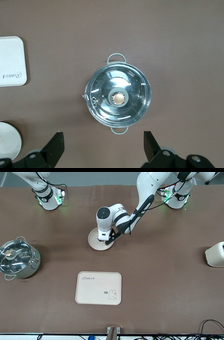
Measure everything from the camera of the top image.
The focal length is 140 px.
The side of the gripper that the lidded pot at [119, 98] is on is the right.
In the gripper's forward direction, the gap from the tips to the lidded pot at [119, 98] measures 282 mm.
